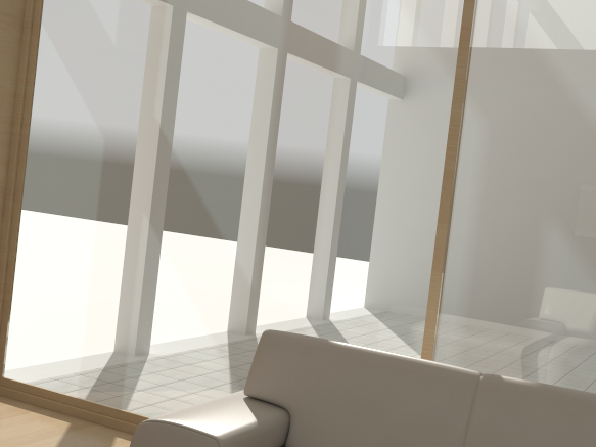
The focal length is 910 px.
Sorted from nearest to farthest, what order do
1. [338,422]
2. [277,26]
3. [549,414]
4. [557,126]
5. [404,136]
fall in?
[549,414] < [338,422] < [557,126] < [404,136] < [277,26]

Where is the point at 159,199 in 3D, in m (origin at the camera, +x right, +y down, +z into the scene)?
(-0.75, -0.13, 4.86)

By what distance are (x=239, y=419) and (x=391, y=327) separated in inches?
48.8

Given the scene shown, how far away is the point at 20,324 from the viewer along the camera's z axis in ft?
17.3

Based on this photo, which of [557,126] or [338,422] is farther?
[557,126]

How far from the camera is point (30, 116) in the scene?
17.3 ft

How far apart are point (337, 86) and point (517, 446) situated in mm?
1992

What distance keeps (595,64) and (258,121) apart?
1.61 m

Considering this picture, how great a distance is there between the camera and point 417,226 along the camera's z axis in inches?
167

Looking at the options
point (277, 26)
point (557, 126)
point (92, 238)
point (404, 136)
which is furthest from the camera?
point (92, 238)

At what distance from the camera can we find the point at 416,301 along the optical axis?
13.9ft

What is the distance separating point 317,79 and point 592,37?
1.27 metres

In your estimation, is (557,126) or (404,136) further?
(404,136)

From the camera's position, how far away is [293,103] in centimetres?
453

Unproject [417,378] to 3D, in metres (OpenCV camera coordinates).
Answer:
(0.43, 0.56, 3.36)

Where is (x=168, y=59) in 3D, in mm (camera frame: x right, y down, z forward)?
(-702, -886, 4854)

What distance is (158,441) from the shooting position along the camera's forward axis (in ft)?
10.2

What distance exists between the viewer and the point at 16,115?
527cm

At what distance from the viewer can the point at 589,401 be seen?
314 centimetres

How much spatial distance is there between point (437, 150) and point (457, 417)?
1408 mm

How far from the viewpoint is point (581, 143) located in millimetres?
3936

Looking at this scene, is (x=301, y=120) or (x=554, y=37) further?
(x=301, y=120)

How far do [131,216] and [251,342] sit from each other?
994 millimetres
